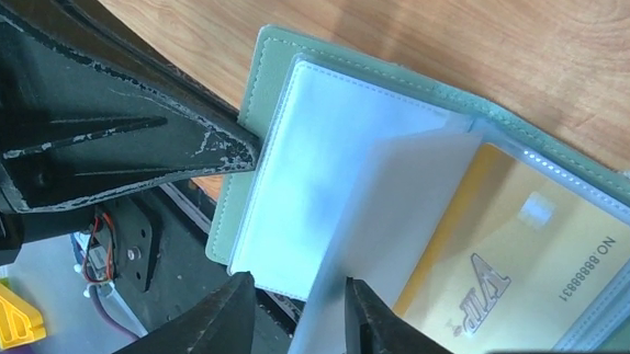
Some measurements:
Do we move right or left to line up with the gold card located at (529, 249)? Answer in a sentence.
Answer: To center on the gold card located at (529, 249), the arm must translate right.
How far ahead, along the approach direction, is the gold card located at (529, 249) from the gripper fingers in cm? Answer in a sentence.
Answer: Ignoring sideways offset, the gold card located at (529, 249) is ahead of the fingertips along the gripper's axis by 0.8 centimetres.
